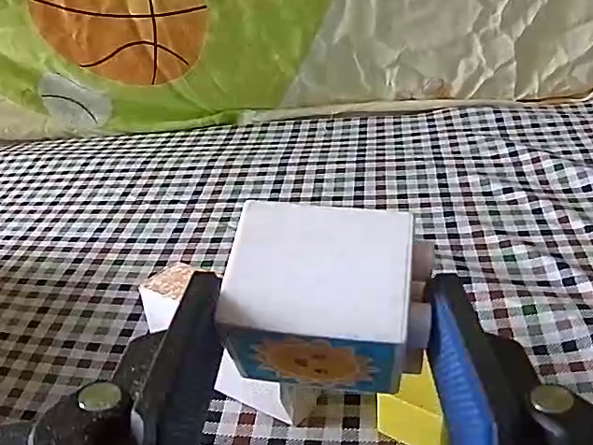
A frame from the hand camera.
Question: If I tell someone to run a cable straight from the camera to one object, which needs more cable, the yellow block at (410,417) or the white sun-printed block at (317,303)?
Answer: The yellow block

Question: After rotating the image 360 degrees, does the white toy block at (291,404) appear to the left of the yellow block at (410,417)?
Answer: Yes

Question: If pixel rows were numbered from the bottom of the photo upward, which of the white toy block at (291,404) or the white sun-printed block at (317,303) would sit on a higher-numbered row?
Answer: The white sun-printed block

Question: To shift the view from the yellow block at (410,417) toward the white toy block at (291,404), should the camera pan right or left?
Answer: Left

